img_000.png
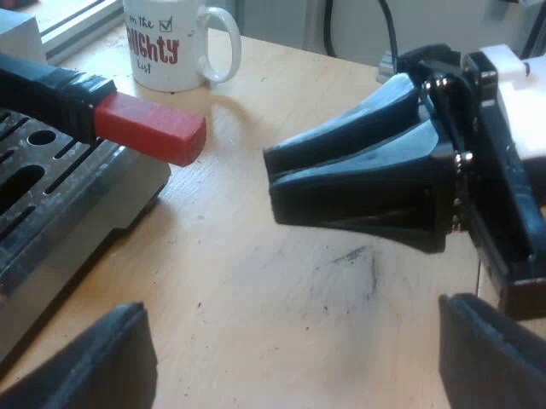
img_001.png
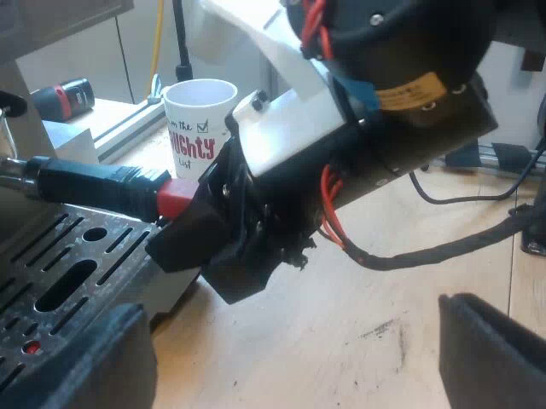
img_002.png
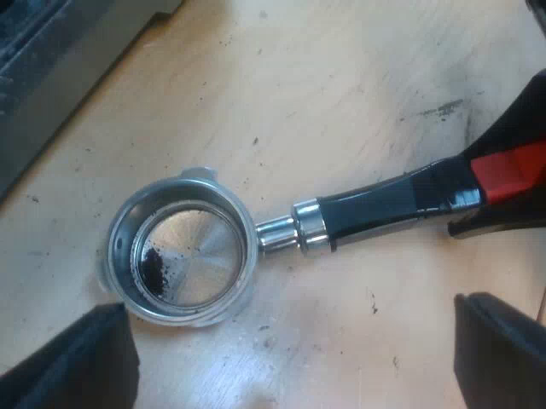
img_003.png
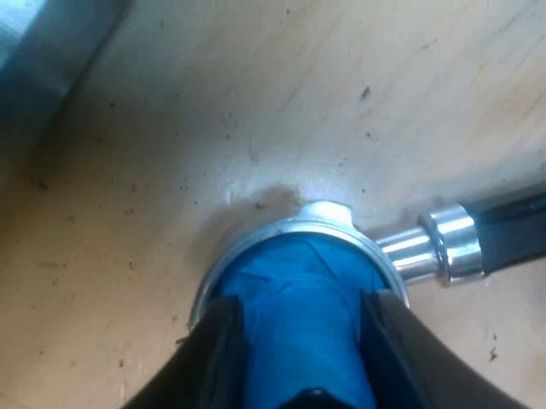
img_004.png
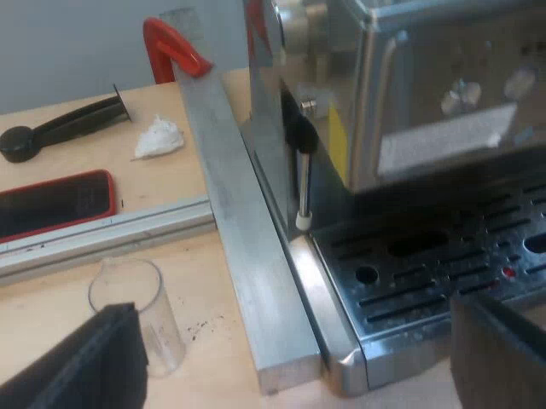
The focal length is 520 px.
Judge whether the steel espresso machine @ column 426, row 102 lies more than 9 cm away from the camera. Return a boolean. true
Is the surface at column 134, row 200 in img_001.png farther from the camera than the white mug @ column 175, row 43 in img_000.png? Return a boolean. false
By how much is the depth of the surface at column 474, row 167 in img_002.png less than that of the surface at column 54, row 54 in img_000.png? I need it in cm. 32.2 cm
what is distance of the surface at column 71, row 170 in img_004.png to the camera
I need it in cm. 61.0 cm
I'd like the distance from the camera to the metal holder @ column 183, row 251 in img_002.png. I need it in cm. 24.2 cm
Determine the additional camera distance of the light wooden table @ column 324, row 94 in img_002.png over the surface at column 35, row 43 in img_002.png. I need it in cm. 9.2 cm
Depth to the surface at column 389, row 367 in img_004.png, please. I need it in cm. 40.2 cm
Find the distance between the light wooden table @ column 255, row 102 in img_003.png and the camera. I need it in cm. 16.5 cm
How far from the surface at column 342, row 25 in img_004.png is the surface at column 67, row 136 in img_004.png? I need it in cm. 51.4 cm
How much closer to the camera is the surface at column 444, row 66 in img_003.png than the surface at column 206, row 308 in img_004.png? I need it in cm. 31.0 cm
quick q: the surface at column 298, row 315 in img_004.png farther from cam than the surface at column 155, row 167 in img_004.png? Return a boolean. false
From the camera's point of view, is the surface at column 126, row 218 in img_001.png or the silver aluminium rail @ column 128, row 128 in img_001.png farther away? the silver aluminium rail @ column 128, row 128 in img_001.png
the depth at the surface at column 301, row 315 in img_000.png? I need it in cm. 34.6 cm
